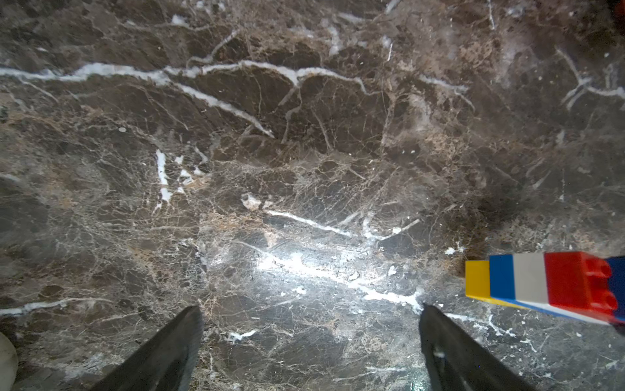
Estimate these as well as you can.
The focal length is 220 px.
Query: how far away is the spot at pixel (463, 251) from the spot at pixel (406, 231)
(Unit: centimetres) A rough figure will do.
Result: 7 centimetres
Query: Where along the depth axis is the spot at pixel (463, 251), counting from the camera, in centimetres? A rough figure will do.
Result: 22 centimetres
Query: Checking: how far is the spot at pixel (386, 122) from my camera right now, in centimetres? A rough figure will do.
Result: 19 centimetres
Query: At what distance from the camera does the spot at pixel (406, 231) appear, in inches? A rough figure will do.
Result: 8 inches
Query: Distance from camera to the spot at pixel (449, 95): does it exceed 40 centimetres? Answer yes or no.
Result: no
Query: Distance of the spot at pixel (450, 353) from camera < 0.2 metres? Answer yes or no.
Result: yes
